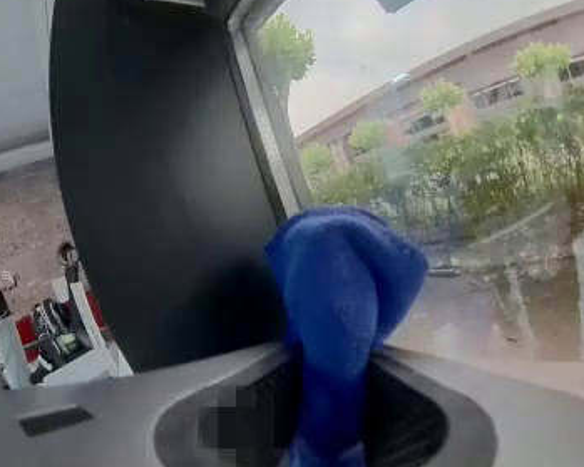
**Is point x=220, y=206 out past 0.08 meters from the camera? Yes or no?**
Yes

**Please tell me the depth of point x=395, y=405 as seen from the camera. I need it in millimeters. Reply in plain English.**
Seen from the camera, point x=395, y=405 lies at a depth of 71 millimeters.

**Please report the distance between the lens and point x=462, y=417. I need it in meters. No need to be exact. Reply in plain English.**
Relative to the camera, point x=462, y=417 sits at a depth of 0.05 meters.

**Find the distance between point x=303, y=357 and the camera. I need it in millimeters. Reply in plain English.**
The distance from the camera to point x=303, y=357 is 93 millimeters.

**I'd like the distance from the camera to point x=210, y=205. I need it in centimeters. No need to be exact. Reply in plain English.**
The distance from the camera to point x=210, y=205 is 15 centimeters.

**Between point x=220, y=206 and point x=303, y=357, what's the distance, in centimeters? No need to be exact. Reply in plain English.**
The real-world distance between point x=220, y=206 and point x=303, y=357 is approximately 10 centimeters.

